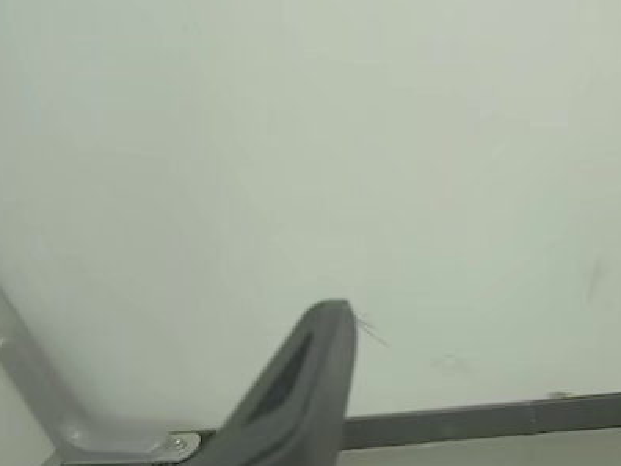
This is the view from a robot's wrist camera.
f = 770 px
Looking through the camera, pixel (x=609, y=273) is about 27.5 inches away.
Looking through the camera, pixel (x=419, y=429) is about 34.8 inches away.
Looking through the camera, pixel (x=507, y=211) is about 27.9 inches away.
